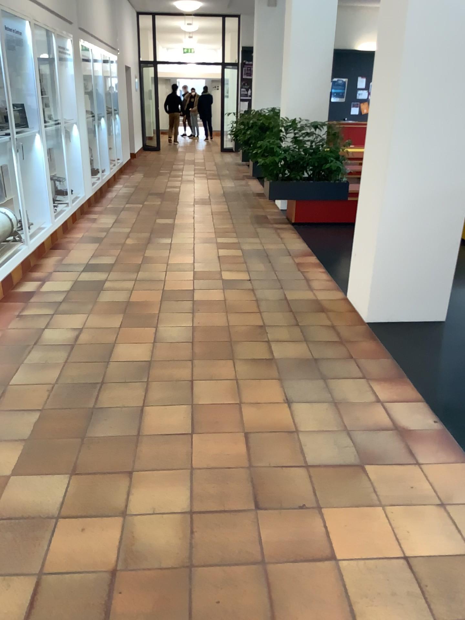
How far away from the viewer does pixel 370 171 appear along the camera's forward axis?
3.50 meters

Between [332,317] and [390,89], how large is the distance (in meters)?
1.58

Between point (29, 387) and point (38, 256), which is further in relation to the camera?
point (38, 256)

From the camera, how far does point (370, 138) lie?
3418mm

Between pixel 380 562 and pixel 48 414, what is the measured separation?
1.68 metres

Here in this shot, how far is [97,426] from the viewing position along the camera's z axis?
8.16 feet

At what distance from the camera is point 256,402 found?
2725 mm

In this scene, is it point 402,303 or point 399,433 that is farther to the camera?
point 402,303

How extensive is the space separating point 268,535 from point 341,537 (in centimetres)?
27

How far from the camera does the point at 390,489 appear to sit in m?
2.12

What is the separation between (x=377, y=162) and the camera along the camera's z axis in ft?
11.1

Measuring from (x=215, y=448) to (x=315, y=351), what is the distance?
46.0 inches

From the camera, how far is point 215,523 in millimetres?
1931

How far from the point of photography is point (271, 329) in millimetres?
3564

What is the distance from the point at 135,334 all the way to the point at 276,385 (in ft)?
3.57

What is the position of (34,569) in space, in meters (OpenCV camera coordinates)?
(-0.67, 0.90, 1.73)

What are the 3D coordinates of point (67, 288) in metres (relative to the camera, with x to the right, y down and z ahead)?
(-1.35, -0.12, 4.23)

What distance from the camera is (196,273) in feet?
14.9

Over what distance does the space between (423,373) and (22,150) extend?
3766 millimetres

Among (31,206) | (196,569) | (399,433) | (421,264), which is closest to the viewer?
(196,569)

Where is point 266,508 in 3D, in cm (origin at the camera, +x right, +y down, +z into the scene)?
(14, 80, 201)

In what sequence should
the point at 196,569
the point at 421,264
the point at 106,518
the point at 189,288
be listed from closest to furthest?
the point at 196,569
the point at 106,518
the point at 421,264
the point at 189,288
